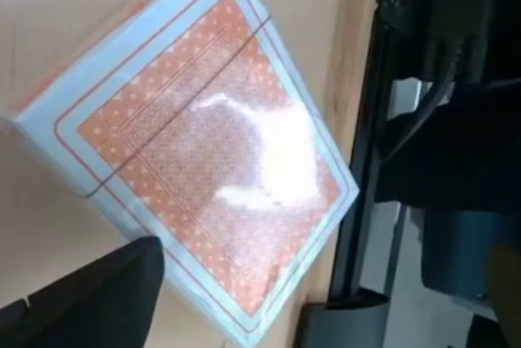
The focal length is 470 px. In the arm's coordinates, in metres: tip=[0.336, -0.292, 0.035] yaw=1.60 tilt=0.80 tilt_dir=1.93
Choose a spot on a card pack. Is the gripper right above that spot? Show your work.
Card pack: pixel (187, 145)
Going straight down, the gripper lands at: (232, 228)
Gap right in the picture: about -0.015 m
Gap up in the picture: about 0.024 m
Picture right, in the arm's axes = (cos(yaw), sin(yaw)) = (cos(1.60), sin(1.60)) = (-0.029, 1.000)
Picture up, in the arm's axes = (-sin(yaw), cos(yaw)) = (-1.000, -0.029)
Move = gap right * picture right + gap up * picture up = -0.015 * (-0.029, 1.000) + 0.024 * (-1.000, -0.029) = (-0.024, -0.016) m
New position = tip + move = (0.336, -0.292) + (-0.024, -0.016) = (0.312, -0.308) m
Distance to move = sqrt((-0.024)^2 + (-0.016)^2) = 0.029 m
Lined up (within 0.02 m)? 0.029 >= 0.02, so no
